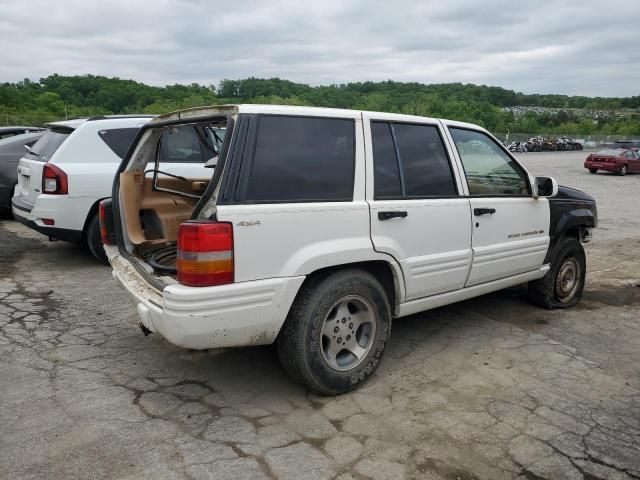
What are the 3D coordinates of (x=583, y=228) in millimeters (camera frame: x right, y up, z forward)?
(2659, 116, 5418)

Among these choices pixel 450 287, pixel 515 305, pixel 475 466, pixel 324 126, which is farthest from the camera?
pixel 515 305

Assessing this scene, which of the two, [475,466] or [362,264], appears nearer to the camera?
[475,466]

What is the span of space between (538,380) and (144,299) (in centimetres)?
267

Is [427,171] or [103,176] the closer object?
[427,171]

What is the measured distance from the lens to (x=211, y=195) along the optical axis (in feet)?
9.77

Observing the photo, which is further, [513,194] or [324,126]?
[513,194]

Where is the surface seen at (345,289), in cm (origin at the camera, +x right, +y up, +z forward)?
(16, -31, 332)

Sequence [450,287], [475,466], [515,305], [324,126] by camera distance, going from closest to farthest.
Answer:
[475,466] → [324,126] → [450,287] → [515,305]

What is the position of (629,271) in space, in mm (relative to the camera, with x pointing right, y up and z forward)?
(3985, -406, 6914)

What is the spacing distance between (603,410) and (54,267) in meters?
6.04

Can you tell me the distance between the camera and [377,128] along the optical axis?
12.0ft

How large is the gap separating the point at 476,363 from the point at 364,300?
1.13m

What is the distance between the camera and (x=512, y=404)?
3.34 m

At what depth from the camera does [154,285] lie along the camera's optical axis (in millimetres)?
3381

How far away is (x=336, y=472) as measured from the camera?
2643 mm

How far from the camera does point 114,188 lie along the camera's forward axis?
13.5ft

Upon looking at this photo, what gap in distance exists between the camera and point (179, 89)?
58.2 meters

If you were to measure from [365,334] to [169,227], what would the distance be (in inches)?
72.9

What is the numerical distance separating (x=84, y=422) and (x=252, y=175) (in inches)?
67.3

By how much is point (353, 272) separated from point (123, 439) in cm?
163

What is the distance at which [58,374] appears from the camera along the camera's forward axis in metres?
3.70

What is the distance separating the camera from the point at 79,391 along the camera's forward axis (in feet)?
11.3
